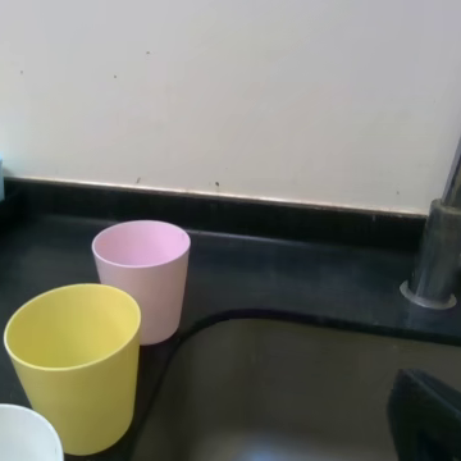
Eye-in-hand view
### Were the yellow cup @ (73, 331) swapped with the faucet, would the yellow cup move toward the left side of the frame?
no

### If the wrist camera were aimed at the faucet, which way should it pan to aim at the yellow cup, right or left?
left

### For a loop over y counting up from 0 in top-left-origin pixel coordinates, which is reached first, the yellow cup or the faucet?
the faucet

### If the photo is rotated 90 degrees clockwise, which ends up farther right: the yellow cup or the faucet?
the faucet

